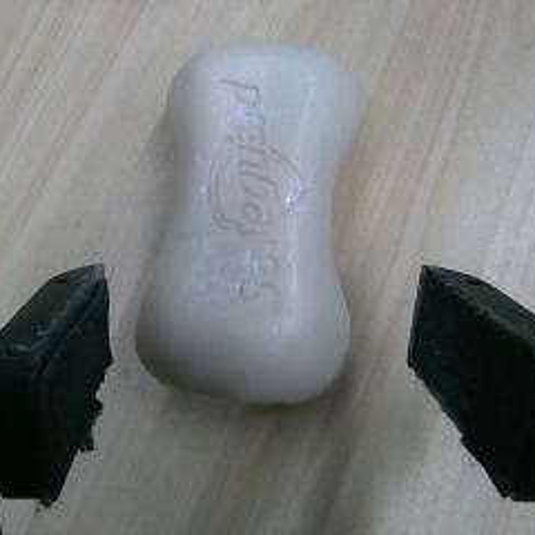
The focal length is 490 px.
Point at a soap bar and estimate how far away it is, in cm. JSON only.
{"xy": [244, 324], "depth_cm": 10.5}
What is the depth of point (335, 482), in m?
0.125
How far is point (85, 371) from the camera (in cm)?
8.5
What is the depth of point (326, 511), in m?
0.123
